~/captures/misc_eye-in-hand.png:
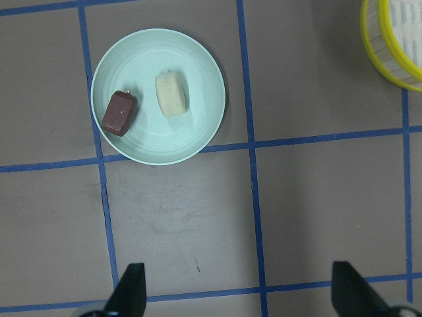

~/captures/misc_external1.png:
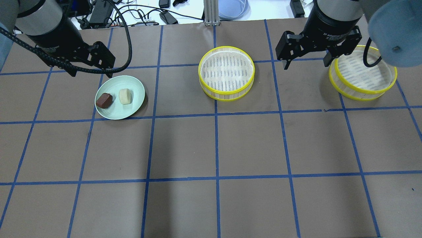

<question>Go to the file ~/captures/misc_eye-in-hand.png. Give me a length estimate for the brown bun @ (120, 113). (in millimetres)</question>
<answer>The length of the brown bun @ (120, 113) is about 63 millimetres.</answer>
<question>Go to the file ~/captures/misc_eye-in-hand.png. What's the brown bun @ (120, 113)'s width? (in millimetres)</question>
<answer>The true width of the brown bun @ (120, 113) is 41 millimetres.</answer>
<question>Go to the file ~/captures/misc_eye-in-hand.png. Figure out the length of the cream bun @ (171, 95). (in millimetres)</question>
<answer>The actual length of the cream bun @ (171, 95) is close to 67 millimetres.</answer>
